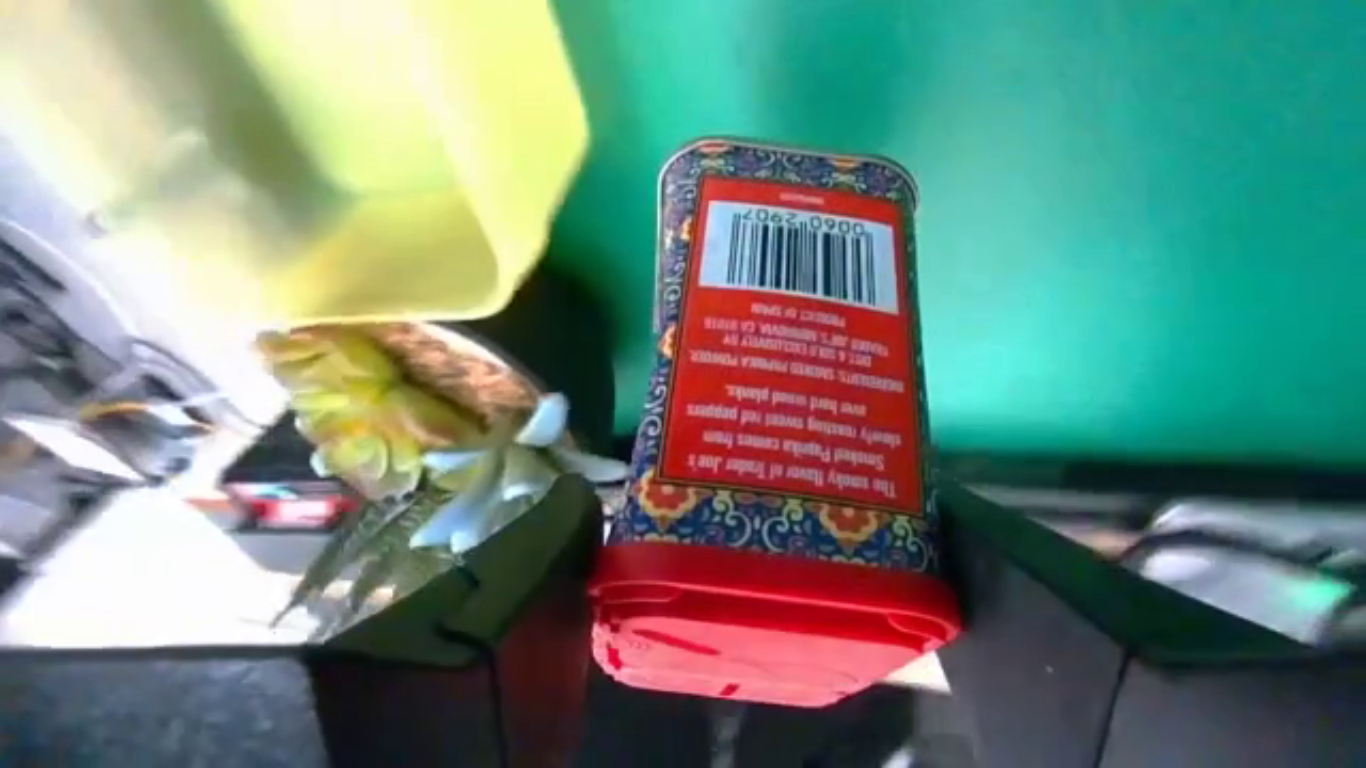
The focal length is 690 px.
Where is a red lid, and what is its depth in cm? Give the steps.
Location: (728, 621)
Endpoints: (597, 606), (934, 650)
Span in pixels = √((934 − 597)² + (650 − 606)²) = 340 px
True span ≈ 4.0 cm
Depth = focal length × true span ÷ span in pixels = 690 × 4.0 ÷ 340 = 8.1 cm
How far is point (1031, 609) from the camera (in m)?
0.072
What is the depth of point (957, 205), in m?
0.188
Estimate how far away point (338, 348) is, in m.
0.191
